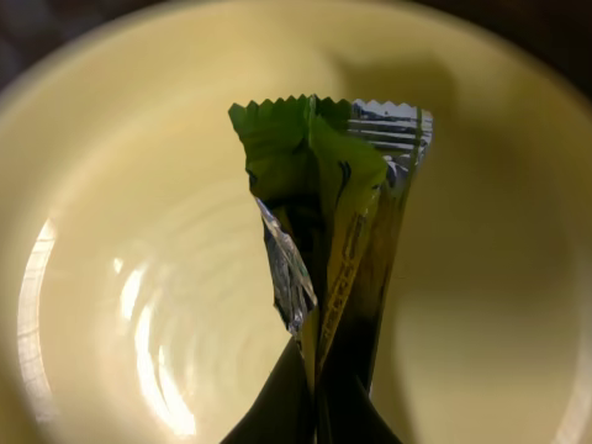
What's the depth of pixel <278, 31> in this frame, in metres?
approximately 0.093 m
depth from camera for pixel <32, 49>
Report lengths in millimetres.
approximately 106 mm
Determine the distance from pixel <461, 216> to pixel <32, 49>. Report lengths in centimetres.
approximately 12.3 cm
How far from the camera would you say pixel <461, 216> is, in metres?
approximately 0.109 m
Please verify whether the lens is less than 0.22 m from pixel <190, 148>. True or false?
true
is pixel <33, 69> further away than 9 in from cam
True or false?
false
